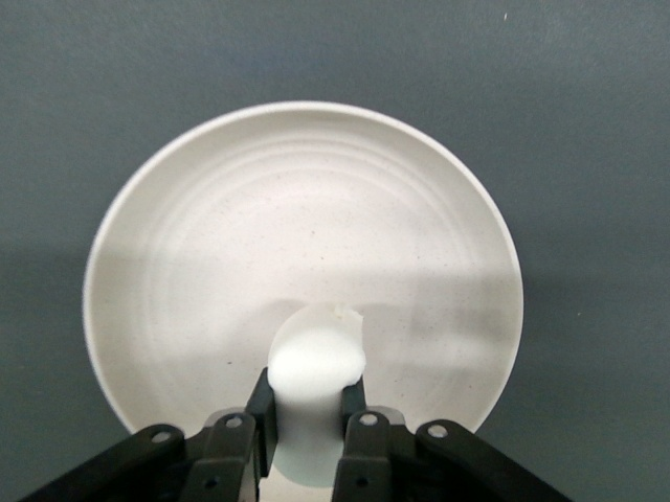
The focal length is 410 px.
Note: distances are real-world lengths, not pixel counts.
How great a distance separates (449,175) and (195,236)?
0.121 metres

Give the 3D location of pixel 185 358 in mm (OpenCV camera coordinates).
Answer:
(-78, 52, 206)

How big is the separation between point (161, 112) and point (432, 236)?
0.141 metres

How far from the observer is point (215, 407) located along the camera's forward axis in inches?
8.33

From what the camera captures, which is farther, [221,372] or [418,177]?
[221,372]

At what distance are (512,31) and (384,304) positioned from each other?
0.143m

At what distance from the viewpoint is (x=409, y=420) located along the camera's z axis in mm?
223

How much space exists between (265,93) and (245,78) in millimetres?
11

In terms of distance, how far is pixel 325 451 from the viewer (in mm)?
143

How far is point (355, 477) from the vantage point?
88 millimetres

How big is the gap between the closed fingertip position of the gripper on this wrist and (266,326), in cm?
5.8

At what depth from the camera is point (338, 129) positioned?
0.585ft

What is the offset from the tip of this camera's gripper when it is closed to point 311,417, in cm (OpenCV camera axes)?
(0.1, -0.6, -2.4)

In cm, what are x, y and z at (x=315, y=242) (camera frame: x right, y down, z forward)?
(-1.1, -0.7, 20.0)

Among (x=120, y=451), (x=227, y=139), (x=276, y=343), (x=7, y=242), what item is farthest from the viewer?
(x=7, y=242)

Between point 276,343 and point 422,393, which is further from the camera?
point 422,393

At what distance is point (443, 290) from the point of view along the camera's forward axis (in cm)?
20.8

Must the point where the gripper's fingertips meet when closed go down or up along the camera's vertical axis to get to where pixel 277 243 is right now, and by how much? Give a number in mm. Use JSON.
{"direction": "up", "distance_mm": 68}

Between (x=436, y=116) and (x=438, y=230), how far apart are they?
5.5cm

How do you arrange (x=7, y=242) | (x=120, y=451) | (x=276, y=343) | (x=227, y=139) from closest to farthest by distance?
(x=120, y=451), (x=276, y=343), (x=227, y=139), (x=7, y=242)

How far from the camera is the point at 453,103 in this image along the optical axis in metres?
0.192

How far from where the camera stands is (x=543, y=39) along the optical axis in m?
0.188

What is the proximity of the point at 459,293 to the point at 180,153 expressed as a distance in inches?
5.78

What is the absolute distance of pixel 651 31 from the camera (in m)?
0.189

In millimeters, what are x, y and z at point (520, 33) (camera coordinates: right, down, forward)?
(85, -103, 187)

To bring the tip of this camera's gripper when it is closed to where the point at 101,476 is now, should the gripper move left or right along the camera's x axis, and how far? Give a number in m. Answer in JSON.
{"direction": "left", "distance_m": 0.046}
